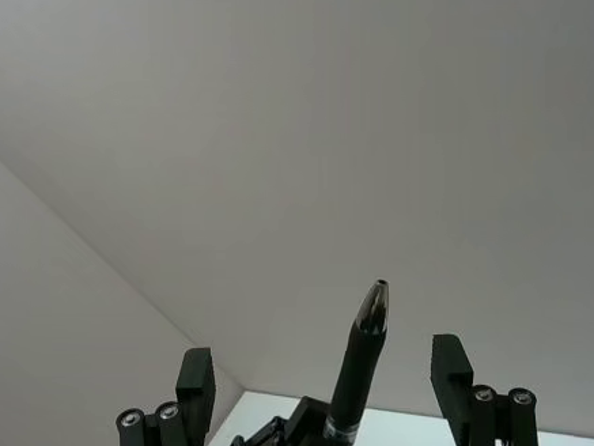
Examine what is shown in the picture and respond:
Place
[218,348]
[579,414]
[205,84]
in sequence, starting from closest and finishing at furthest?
1. [205,84]
2. [579,414]
3. [218,348]

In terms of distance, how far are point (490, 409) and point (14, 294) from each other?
0.67 meters

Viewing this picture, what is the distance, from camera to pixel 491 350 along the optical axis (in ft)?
1.38

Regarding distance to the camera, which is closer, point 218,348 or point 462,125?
point 462,125

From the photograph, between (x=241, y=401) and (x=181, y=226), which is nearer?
(x=181, y=226)

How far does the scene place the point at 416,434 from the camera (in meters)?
0.56

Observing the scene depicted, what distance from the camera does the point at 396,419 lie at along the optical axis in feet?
1.98

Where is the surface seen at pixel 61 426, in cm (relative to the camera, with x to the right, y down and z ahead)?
(-30.1, 26.0, 70.0)

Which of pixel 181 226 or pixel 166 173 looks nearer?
pixel 166 173

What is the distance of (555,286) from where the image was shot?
32.7 cm

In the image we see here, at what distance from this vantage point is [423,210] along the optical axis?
1.132ft

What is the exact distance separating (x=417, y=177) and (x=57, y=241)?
0.56 meters

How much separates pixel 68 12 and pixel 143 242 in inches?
12.49

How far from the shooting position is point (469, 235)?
338 millimetres

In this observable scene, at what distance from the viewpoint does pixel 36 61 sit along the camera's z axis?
47.8 cm

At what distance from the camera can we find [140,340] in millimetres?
771

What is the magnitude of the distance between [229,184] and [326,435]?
0.29 meters

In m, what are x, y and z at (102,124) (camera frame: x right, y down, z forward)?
(-0.180, -0.092, 0.496)

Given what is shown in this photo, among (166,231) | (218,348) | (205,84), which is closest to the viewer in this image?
(205,84)

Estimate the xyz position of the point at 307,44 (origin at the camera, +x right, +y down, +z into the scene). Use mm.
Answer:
(6, -100, 295)

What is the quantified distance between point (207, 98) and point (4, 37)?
0.759 ft

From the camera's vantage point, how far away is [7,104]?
0.58 m

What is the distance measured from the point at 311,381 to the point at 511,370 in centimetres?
31.4
